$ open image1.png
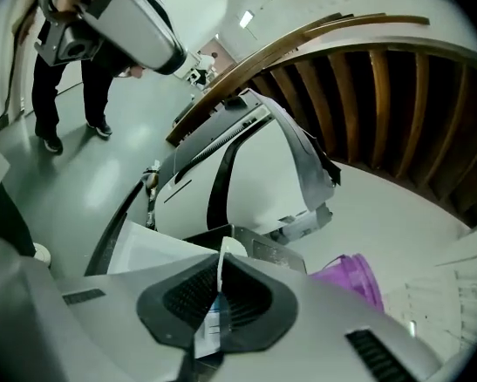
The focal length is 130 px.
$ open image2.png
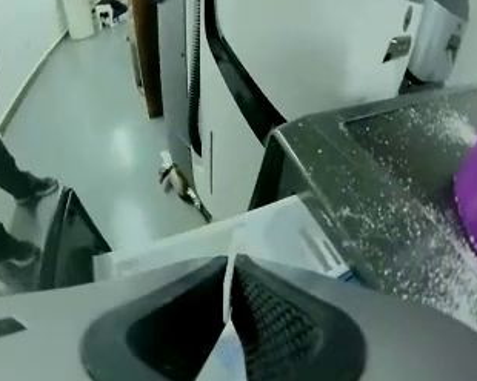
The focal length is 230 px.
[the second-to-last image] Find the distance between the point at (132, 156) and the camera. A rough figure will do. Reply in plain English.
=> The point at (132, 156) sits 89 cm from the camera.
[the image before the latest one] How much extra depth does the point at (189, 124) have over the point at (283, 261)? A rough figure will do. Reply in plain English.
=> The distance from the camera to the point at (189, 124) exceeds that to the point at (283, 261) by 95 cm.
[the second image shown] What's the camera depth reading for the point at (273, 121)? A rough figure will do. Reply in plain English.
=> The distance between the lens and the point at (273, 121) is 42 cm.
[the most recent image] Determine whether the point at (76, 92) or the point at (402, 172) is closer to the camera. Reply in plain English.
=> Between the point at (76, 92) and the point at (402, 172), the one that comes first in depth is the point at (402, 172).
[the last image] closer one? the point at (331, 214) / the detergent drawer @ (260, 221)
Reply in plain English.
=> Between the point at (331, 214) and the detergent drawer @ (260, 221), the one that comes first in depth is the point at (331, 214).
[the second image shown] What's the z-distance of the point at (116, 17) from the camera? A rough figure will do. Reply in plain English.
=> The point at (116, 17) appears at a camera distance of 312 cm.
